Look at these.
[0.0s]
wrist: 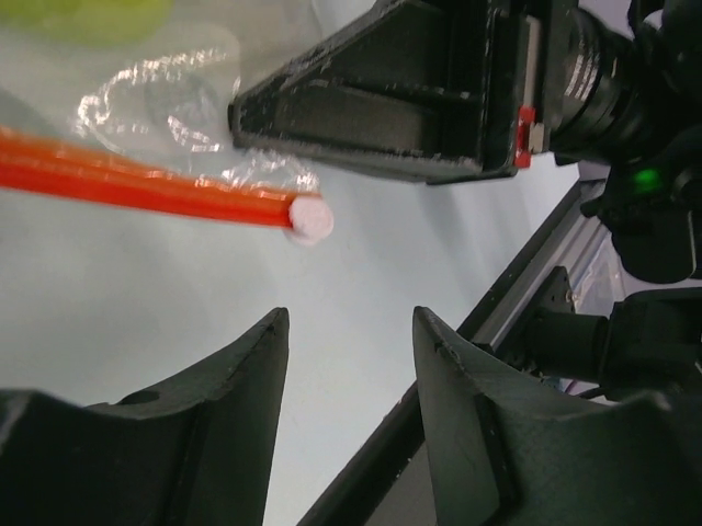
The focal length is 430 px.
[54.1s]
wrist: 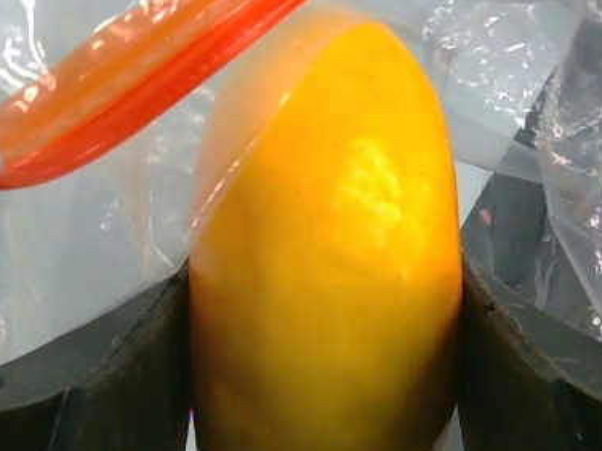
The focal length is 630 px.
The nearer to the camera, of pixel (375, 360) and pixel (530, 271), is pixel (375, 360).
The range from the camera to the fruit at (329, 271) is 9 cm.
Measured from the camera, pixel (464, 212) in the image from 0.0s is 35 cm away.
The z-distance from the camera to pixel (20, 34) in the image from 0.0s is 14 cm.
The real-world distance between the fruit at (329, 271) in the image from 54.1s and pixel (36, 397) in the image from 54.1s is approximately 4 cm.
